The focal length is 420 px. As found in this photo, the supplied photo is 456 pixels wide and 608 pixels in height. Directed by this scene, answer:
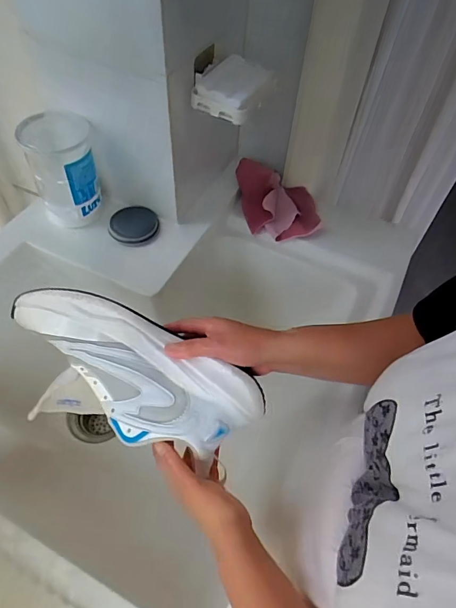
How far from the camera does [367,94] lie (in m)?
0.967

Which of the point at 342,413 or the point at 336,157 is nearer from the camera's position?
the point at 342,413

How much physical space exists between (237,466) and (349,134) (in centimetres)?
81.2

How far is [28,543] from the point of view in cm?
49.8

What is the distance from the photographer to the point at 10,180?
53.25 inches

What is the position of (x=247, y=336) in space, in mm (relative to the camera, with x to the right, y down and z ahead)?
(21, 34, 454)

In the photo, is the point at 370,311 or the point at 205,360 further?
the point at 370,311

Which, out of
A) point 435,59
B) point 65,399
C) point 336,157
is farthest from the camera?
point 336,157

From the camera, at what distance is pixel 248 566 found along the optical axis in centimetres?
38.2

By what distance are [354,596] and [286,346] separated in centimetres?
23.5

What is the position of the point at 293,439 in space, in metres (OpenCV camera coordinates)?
(0.096, 0.199, 0.622)

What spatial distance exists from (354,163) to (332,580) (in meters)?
0.949

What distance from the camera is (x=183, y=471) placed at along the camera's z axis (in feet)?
1.364

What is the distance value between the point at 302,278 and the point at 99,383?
43.0cm

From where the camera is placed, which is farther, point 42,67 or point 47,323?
point 42,67

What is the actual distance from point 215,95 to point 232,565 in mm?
528

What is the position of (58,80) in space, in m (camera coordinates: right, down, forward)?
(-0.274, -0.362, 0.686)

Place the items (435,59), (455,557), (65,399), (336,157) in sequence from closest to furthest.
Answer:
(455,557) → (65,399) → (435,59) → (336,157)

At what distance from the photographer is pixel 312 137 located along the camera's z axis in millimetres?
1009

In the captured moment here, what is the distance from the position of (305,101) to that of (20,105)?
680 millimetres

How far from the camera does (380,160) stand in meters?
1.037

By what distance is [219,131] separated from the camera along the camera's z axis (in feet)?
2.589

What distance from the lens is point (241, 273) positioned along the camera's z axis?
30.32 inches
